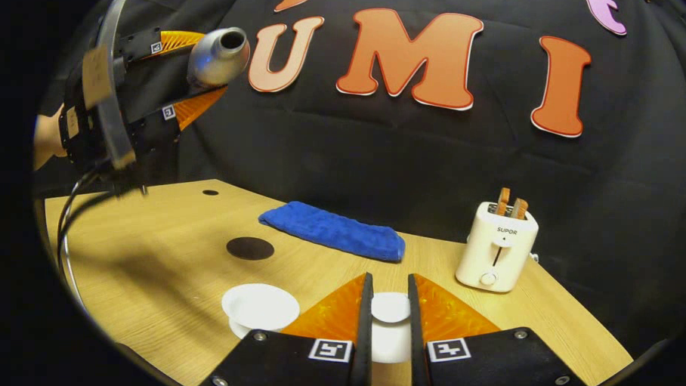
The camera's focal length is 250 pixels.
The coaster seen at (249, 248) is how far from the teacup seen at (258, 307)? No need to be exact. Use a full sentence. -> The vector from the teacup seen at (258, 307) to the coaster seen at (249, 248) has a length of 0.25 m.
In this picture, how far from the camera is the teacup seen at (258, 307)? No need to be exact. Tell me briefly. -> The teacup seen at (258, 307) sits 0.22 m from the camera.
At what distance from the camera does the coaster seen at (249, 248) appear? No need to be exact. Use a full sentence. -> From the viewpoint of this photo, the coaster seen at (249, 248) is 0.45 m away.
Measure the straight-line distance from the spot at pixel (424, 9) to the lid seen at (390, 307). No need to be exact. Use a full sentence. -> A string stretched from the spot at pixel (424, 9) to the lid seen at (390, 307) would measure 0.71 m.
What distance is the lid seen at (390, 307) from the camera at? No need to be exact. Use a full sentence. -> The image puts the lid seen at (390, 307) at a depth of 0.11 m.
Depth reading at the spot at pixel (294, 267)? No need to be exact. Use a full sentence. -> The spot at pixel (294, 267) is at a depth of 0.42 m.
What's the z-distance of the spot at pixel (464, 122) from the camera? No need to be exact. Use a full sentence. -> From the viewpoint of this photo, the spot at pixel (464, 122) is 0.47 m away.
